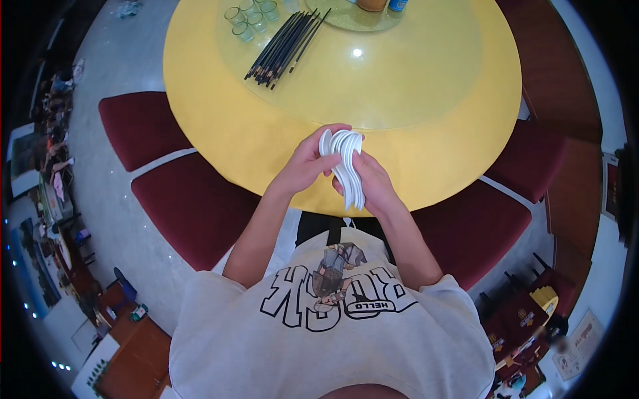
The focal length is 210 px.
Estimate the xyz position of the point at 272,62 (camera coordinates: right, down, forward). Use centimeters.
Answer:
(-14.0, -39.0, 49.3)

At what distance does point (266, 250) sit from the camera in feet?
1.186

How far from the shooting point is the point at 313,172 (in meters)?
0.295

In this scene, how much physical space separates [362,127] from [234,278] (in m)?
0.493

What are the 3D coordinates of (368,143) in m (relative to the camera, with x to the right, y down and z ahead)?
(0.134, -0.149, 0.553)

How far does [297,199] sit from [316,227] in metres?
0.108

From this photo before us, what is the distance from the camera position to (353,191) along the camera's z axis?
1.102ft

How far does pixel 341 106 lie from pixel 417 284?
0.482 metres

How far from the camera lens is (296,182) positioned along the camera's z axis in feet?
1.010

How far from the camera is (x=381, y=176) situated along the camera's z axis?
0.302 metres

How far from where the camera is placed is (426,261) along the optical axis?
1.074 ft

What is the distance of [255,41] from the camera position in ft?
1.572

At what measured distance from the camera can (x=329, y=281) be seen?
32.3 cm

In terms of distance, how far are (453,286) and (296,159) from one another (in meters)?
0.360

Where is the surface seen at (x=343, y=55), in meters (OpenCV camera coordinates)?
(0.066, -0.405, 0.488)

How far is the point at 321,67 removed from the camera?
0.503 m
